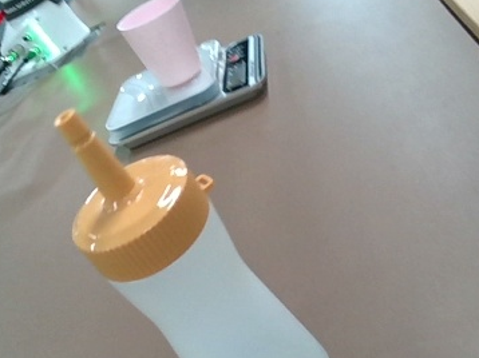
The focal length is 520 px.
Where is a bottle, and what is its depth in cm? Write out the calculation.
Pixel: (206, 303)
Endpoints: (139, 310), (229, 235)
Size in the image = sqrt((229 - 139)^2 + (310 - 235)^2) = 117 px
Real size ≈ 4.8 cm
Depth = focal length * real size / size in the image = 520 * 4.8 / 117 = 21.3 cm
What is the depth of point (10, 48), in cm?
112.9
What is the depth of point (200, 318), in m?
0.212
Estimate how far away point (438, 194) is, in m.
0.352
